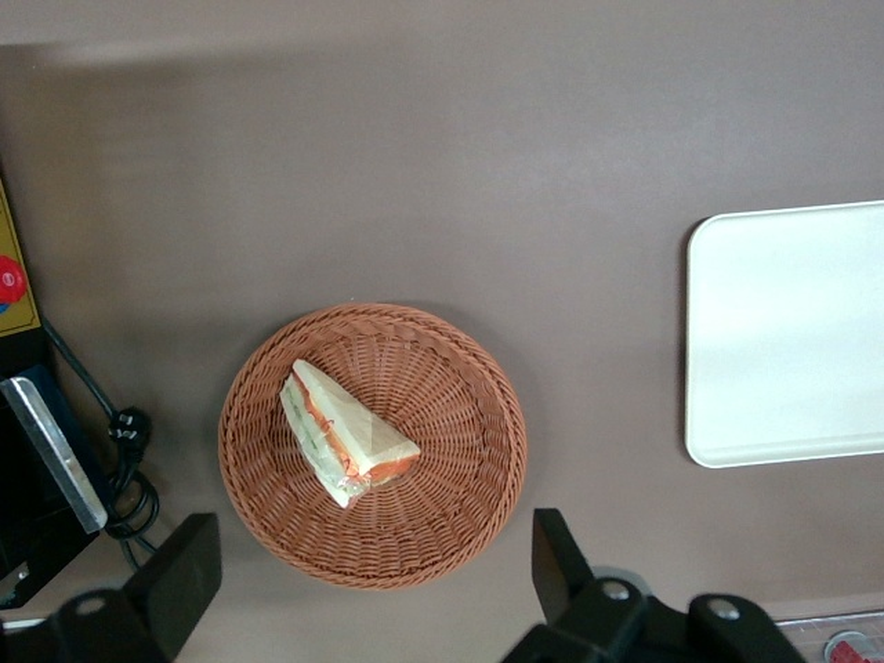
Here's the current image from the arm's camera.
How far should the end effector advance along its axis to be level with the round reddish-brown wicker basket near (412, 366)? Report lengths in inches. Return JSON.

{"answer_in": 14.3}

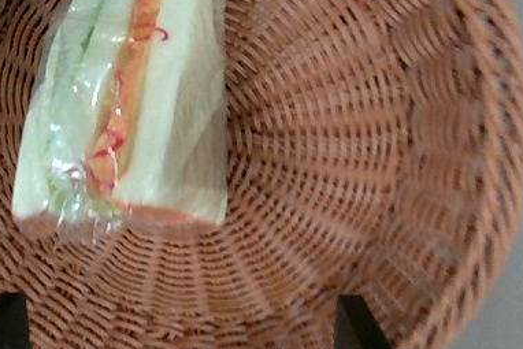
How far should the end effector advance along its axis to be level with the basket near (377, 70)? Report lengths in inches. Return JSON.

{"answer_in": 3.3}

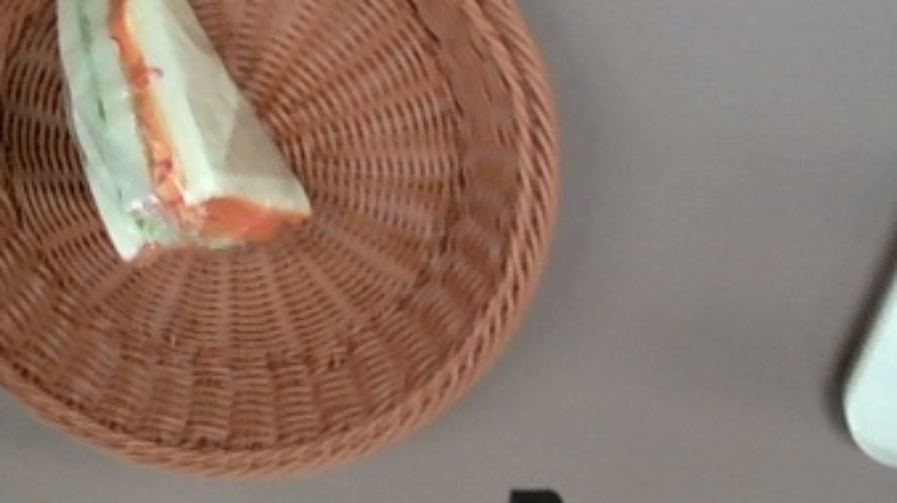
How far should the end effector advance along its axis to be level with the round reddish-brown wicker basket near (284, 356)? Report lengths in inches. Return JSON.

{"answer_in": 13.3}

